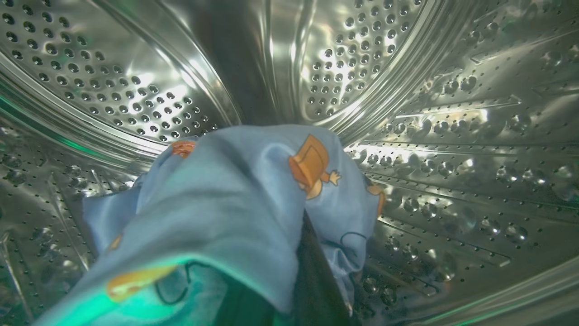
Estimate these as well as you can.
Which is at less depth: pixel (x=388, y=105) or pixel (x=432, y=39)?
Pixel (x=432, y=39)
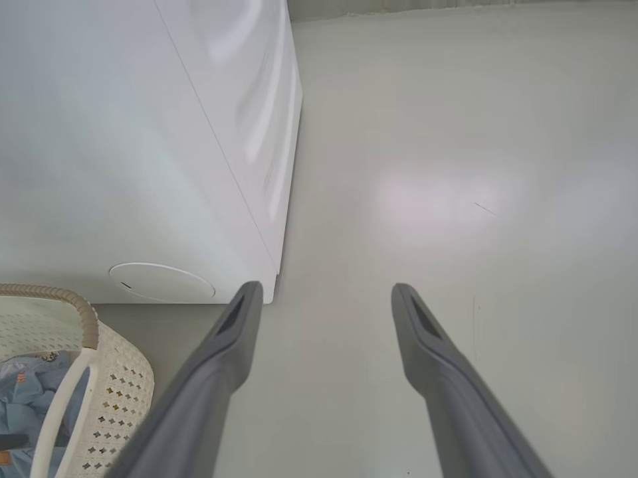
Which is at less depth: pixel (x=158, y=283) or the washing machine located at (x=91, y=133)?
The washing machine located at (x=91, y=133)
